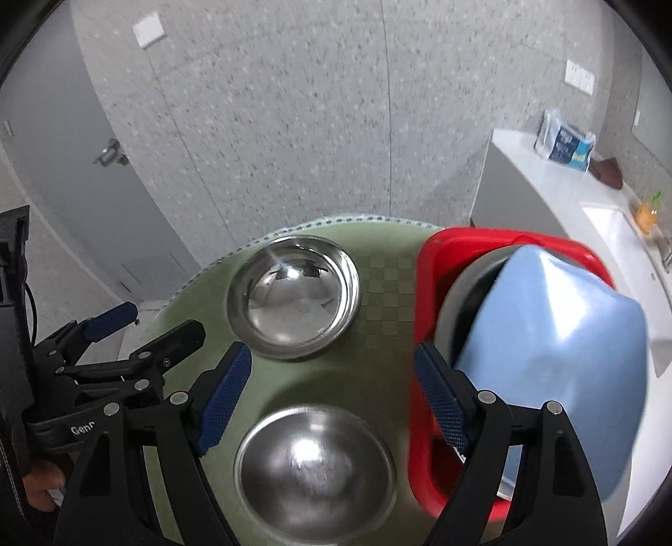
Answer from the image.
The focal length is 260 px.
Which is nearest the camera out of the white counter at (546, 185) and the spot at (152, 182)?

the white counter at (546, 185)

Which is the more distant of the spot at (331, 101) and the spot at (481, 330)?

the spot at (331, 101)

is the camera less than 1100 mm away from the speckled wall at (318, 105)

yes

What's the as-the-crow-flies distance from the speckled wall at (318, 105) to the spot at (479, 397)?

approx. 700 mm

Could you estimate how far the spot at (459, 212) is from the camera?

approx. 864 mm

